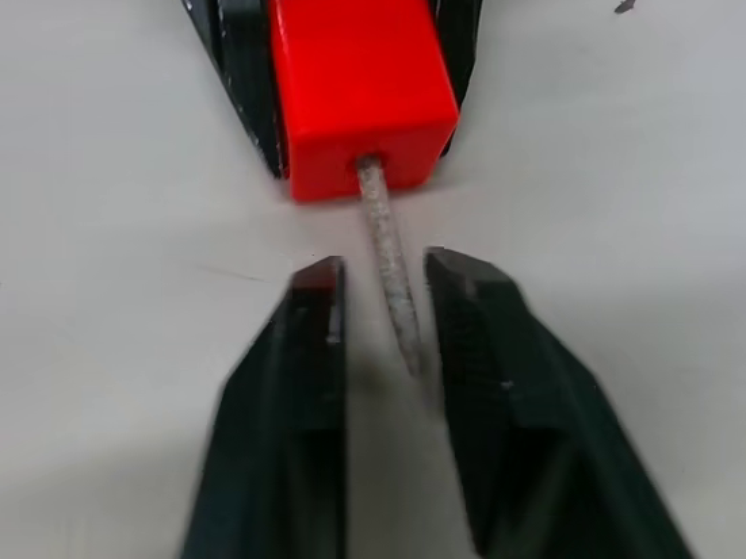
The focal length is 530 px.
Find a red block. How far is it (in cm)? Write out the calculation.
Location: (360, 72)
Endpoints: (280, 98), (447, 76)
Size in the image = √((447 - 280)² + (98 - 76)²) = 168 px
Actual size ≈ 2.9 cm
Depth = focal length × actual size / size in the image = 530 × 2.9 / 168 = 9.1 cm
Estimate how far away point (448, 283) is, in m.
0.09
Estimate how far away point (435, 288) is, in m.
0.10
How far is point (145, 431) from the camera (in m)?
0.09
